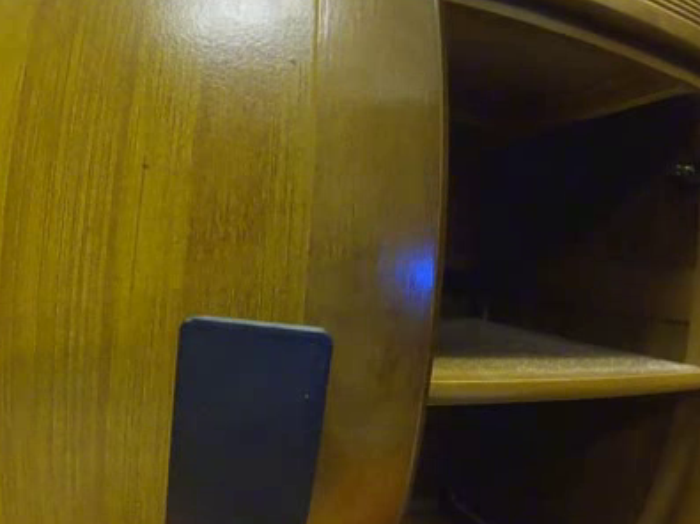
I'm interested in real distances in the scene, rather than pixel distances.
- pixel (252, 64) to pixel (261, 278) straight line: 7.1 cm.
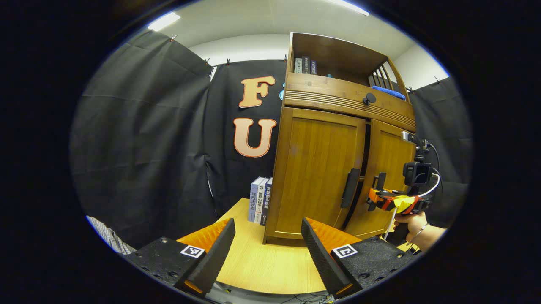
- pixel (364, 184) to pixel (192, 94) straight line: 109.5 cm.
